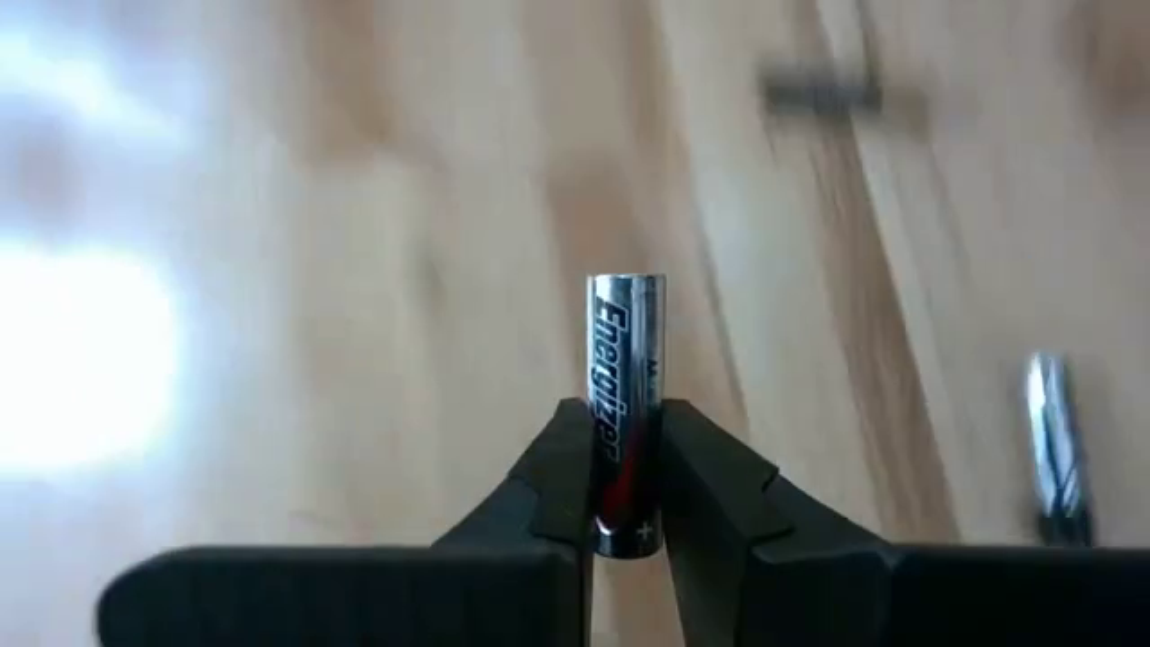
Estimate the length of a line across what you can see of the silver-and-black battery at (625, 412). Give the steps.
Real span ≈ 4.4 cm
Opposite edges: (625, 274), (625, 558)
Span in pixels = 558 − 274 = 284 px
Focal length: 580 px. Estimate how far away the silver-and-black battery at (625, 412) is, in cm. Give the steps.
Distance = focal length × real span / span in pixels = 580 × 4.4 / 284 = 9.0 cm
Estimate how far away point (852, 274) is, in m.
0.158
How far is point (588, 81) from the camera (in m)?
0.183
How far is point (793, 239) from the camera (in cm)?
16.2
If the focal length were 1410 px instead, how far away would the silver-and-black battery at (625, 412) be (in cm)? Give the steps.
Distance = focal length × real span / span in pixels = 1410 × 4.4 / 284 = 21.8 cm
